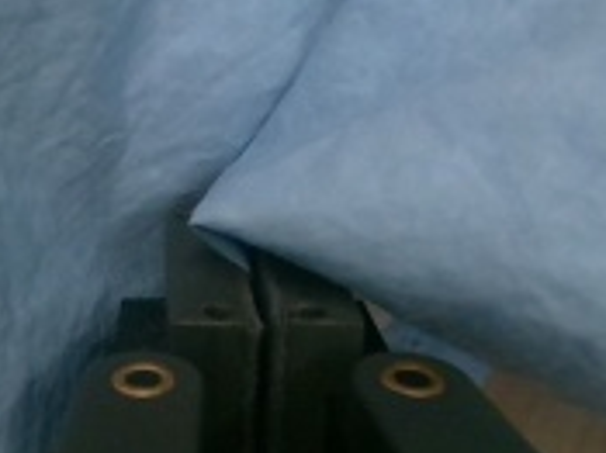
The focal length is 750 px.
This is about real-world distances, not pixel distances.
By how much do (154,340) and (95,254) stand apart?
0.079 feet

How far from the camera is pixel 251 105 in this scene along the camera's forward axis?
0.11 m

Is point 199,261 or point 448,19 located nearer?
point 199,261

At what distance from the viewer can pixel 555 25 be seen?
11.2cm

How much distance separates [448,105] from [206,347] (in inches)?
1.85

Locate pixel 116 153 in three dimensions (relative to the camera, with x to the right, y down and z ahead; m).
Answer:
(-0.028, -0.011, 0.108)

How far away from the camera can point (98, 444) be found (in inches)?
2.44

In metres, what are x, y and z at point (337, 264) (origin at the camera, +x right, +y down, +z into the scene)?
(0.004, 0.005, 0.093)

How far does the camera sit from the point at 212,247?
0.316 ft

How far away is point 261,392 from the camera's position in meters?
0.08

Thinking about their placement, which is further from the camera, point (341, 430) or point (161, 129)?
point (161, 129)

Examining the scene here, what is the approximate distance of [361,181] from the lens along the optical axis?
0.314 feet

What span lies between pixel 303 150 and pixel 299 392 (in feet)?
0.11

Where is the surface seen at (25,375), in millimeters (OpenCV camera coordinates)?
(-35, 19, 91)

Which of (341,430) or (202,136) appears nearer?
(341,430)

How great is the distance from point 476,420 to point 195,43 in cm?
6.9

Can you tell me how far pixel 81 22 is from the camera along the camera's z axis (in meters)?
0.11

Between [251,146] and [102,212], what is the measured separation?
0.02 meters

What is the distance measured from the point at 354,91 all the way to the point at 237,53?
0.063ft

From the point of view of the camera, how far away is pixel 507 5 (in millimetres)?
114

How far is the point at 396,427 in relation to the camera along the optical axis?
0.07 metres
